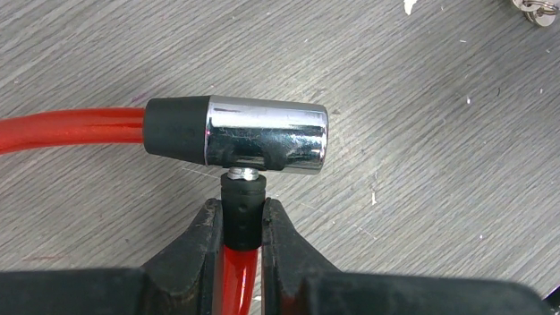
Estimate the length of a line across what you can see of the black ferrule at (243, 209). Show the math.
Physical span ~ 2.4 cm
Opposite edges: (243, 180), (243, 250)
Span in the image = 250 - 180 = 70 px
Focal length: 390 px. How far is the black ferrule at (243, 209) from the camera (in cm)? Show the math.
Distance = focal length * physical span / span in the image = 390 * 2.4 / 70 = 13.4 cm
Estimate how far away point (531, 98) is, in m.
0.223
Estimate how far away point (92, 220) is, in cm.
18.0
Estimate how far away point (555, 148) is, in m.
0.227
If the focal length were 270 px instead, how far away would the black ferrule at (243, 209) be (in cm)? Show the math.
Distance = focal length * physical span / span in the image = 270 * 2.4 / 70 = 9.3 cm
